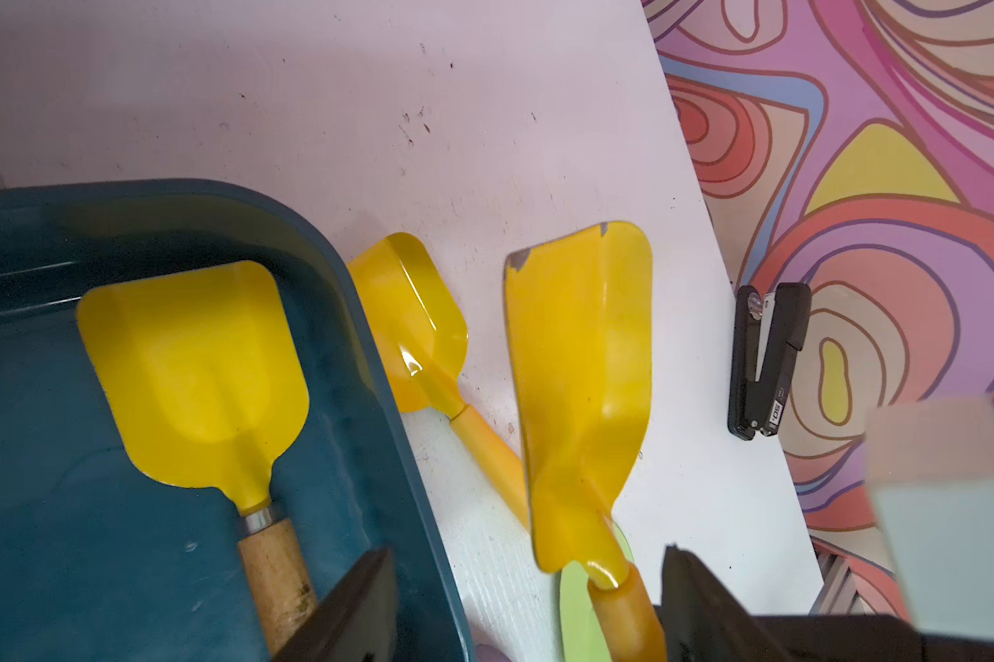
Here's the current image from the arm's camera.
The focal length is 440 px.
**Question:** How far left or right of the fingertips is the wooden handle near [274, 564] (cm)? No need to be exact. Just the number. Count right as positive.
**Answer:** -11

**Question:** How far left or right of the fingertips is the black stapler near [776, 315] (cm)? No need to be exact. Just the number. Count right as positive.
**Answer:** 25

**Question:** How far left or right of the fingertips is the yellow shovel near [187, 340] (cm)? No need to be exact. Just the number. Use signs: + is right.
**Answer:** -14

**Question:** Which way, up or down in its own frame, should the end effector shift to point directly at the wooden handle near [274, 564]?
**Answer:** down

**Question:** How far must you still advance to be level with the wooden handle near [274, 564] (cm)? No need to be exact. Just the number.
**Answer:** 6

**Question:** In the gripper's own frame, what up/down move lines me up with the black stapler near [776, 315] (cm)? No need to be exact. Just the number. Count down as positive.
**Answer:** 10

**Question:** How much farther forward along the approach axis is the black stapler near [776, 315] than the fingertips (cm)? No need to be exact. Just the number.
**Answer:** 33

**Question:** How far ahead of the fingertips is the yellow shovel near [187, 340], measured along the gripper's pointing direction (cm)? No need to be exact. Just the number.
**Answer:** 10

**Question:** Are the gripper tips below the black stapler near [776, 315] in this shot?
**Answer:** yes

